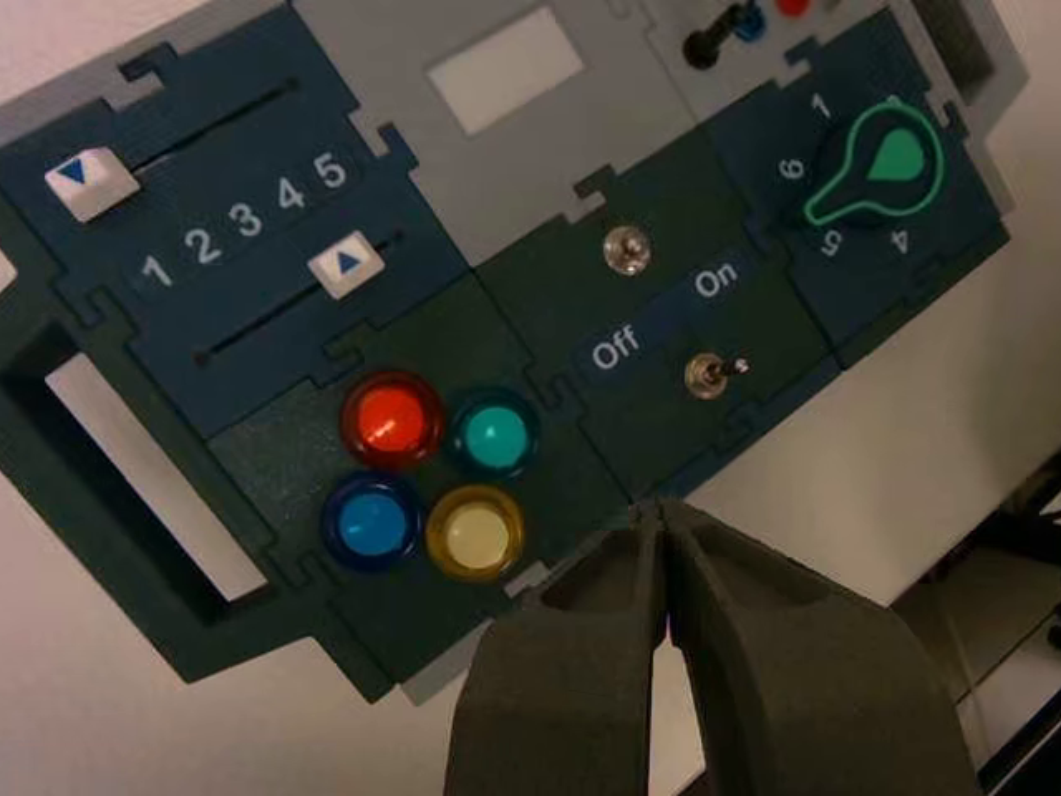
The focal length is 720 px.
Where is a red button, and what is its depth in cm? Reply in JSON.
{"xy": [393, 410], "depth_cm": 22.7}
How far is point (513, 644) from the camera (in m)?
0.082
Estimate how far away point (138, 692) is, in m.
0.292
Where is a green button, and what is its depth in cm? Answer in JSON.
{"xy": [494, 430], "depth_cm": 23.5}
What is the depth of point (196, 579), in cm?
23.0
